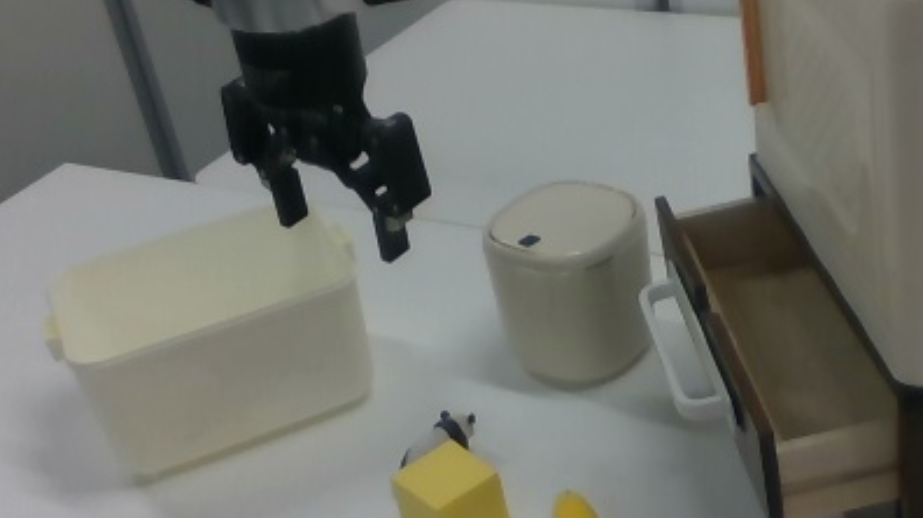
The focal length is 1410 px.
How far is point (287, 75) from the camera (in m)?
0.840
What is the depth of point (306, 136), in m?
0.882
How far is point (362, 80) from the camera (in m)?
0.874
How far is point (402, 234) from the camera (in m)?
0.914
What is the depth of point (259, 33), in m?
0.853
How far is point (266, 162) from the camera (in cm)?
93.4
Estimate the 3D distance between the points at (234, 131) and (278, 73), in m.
0.111
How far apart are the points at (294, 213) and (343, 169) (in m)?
0.102
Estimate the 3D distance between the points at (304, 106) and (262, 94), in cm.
2.7
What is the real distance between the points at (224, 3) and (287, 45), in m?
0.042
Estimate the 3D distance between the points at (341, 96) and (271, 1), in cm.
7.7
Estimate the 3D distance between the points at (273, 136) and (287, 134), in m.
0.014
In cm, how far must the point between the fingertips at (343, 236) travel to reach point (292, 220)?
4.4
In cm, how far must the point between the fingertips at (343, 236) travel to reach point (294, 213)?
4.4
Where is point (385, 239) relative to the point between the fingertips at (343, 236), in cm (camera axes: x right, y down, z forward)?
3.5, 0.4, -4.0
